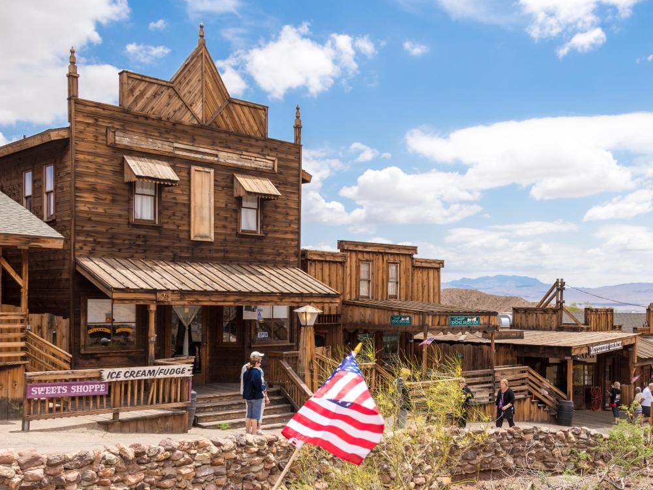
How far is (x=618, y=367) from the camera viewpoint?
30531 mm

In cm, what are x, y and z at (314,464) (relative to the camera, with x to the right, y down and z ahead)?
(-23, 419, 1351)

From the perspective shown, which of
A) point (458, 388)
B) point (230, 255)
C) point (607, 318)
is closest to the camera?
point (458, 388)

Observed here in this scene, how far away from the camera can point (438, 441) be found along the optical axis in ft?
49.2

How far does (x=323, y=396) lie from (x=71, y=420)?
922 centimetres

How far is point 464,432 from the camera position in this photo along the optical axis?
16.7 meters

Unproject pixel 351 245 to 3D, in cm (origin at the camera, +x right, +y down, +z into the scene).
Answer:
(94, 4, 2678)

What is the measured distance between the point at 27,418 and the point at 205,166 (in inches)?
387

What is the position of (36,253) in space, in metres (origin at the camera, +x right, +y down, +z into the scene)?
(-8.36, 0.26, 20.39)

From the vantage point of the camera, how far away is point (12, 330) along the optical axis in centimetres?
1710

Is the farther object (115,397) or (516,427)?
(516,427)

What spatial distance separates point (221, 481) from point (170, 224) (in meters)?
9.10

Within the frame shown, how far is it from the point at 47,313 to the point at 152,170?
15.8ft

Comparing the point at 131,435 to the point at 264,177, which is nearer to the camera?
the point at 131,435

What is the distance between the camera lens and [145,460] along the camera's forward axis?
42.5 feet

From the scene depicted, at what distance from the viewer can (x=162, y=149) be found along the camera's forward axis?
68.1 feet

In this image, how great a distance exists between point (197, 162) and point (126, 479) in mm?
11236

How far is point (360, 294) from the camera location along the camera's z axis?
2719 cm

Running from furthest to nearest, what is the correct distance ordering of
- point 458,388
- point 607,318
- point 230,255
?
point 607,318 → point 230,255 → point 458,388

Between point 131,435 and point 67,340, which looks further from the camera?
point 67,340

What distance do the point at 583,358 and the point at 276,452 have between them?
1856cm

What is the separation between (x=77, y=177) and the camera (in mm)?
19013

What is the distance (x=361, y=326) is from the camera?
83.0 ft
